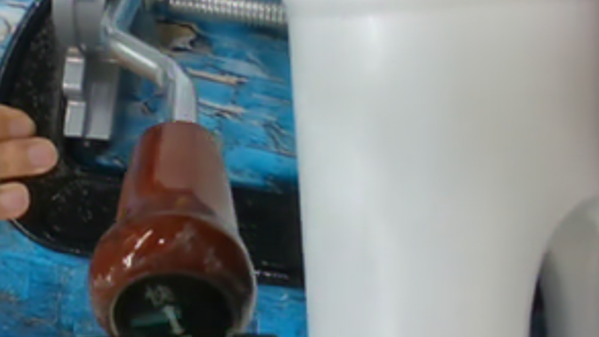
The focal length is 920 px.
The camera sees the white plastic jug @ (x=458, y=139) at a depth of 33.7 cm.
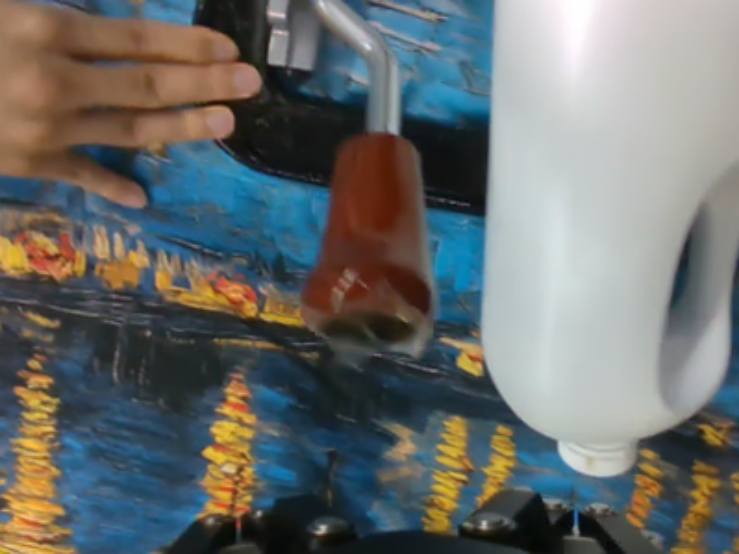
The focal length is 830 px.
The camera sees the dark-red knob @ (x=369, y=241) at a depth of 24.6 cm.
